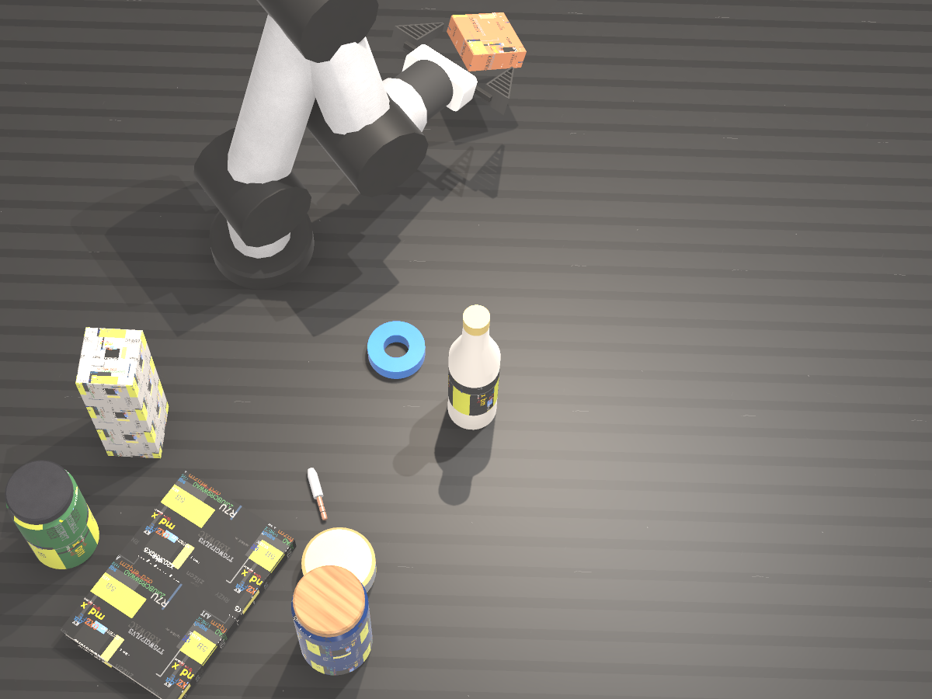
Q1. What's the z-distance of the box located at [123, 392] from the camera (centimeters)? Roughly is fine.
A1. 174 cm

Q2. What distance is the bottle located at [474, 372] from the camera at (centimeters)? Roughly is fine.
A2. 179 cm

Q3. Please estimate how far the bottle located at [474, 372] lies from the box located at [123, 392]. (Unit: centimeters) Roughly is fine.
A3. 39 cm

Q4. Need depth of the plug located at [317, 491] from the camera. (Unit: centimeters) Roughly is fine.
A4. 187 cm

Q5. Depth to the jar located at [51, 514], please. (Unit: centimeters) Roughly is fine.
A5. 170 cm

Q6. Estimate, in the real 3D scene, the distance from the jar located at [51, 514] to the plug located at [317, 491]. (Unit: centimeters) Roughly is fine.
A6. 32 cm

Q7. Distance from point [243, 88] to point [186, 656] (centimeters)? Roughly is fine.
A7. 81 cm

